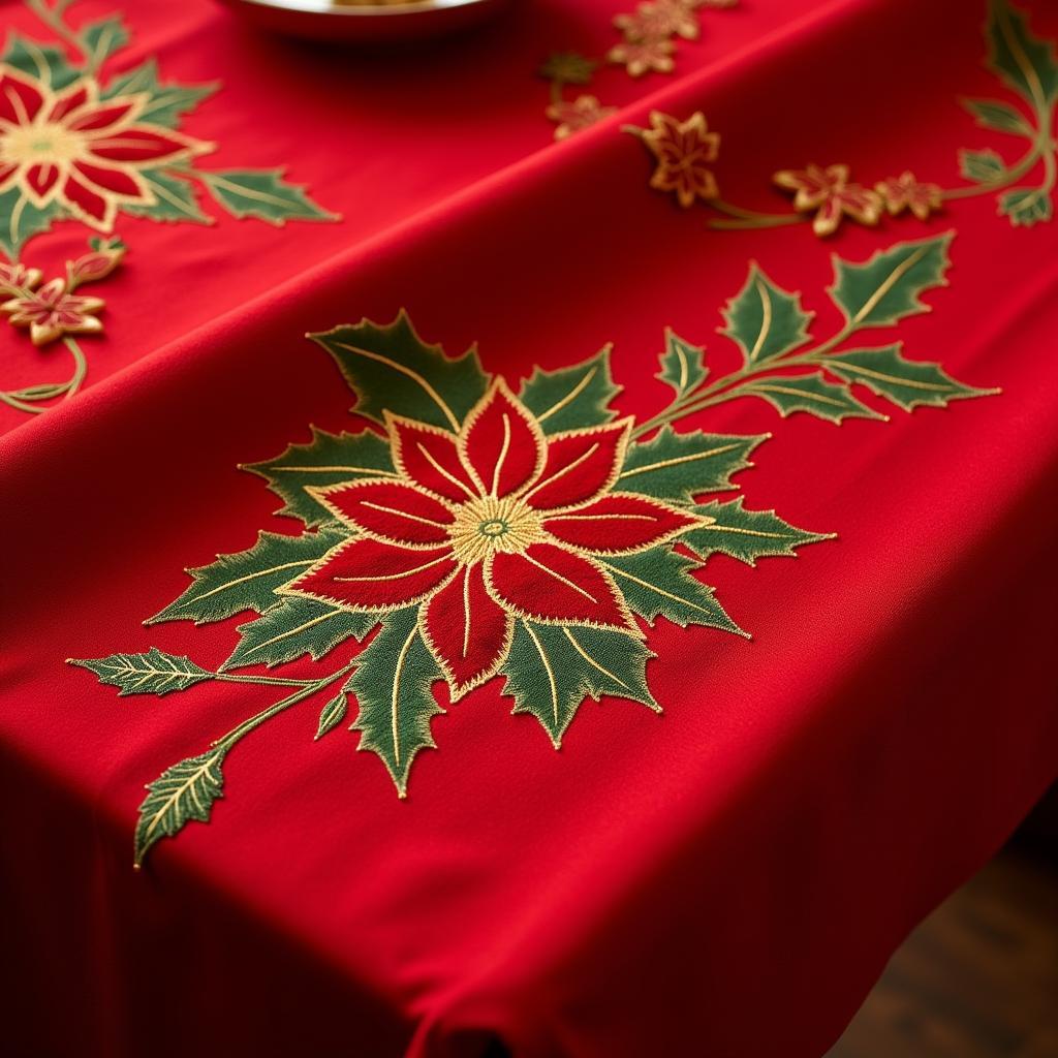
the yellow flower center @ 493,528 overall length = 38mm
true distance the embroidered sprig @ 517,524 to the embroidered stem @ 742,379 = 148mm
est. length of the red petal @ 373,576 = 72mm
